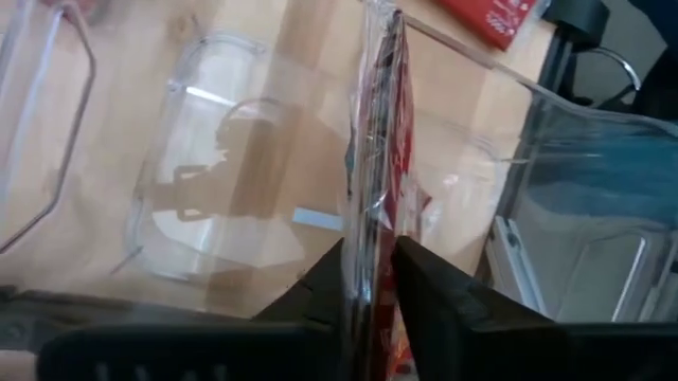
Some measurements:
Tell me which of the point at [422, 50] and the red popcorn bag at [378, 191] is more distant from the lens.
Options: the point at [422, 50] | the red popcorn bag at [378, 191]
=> the point at [422, 50]
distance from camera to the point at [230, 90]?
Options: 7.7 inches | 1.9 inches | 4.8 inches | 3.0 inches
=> 7.7 inches
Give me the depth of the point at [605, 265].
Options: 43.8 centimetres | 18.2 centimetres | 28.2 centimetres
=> 18.2 centimetres
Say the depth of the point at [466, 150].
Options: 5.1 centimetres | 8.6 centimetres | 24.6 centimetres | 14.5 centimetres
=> 24.6 centimetres
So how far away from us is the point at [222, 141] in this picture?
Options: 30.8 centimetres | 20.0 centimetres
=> 20.0 centimetres
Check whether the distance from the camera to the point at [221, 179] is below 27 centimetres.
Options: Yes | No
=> Yes
